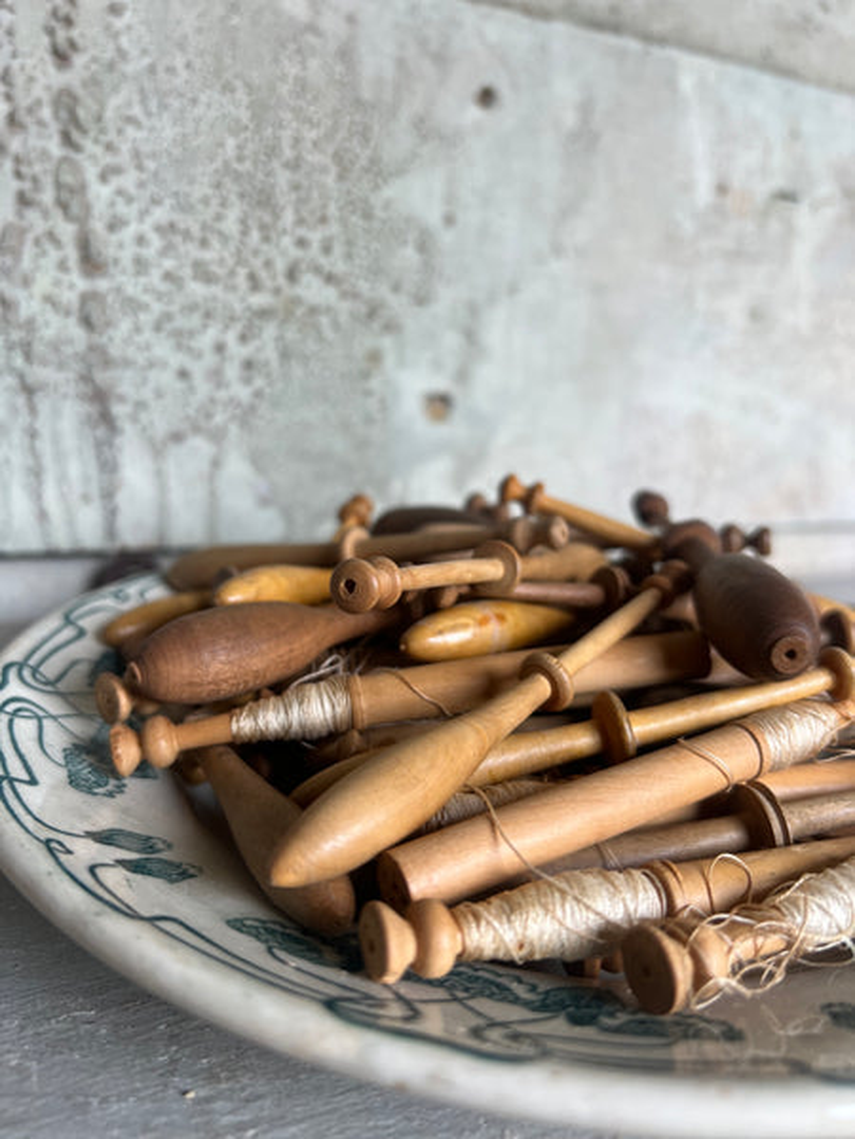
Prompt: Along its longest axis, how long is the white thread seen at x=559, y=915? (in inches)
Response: Roughly 1.2 in

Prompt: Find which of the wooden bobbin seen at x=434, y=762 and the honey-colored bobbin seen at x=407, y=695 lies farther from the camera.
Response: The honey-colored bobbin

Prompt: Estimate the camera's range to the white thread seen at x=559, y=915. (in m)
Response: Roughly 0.205 m

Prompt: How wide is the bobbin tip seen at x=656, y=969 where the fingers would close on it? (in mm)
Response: Roughly 13 mm

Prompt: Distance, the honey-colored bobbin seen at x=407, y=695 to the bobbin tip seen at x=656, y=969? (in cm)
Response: Roughly 7.9 cm

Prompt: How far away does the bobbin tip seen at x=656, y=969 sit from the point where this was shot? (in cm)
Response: Roughly 19.1 cm

